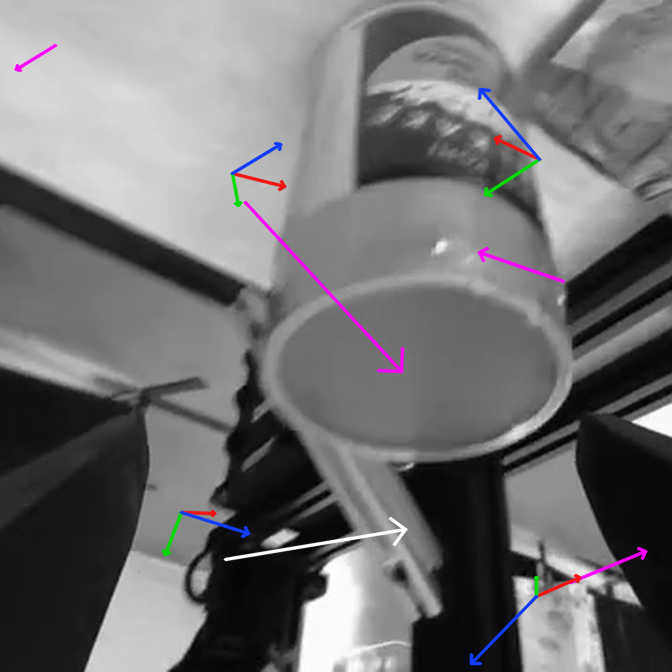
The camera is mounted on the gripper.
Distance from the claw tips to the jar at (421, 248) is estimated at 3 cm.
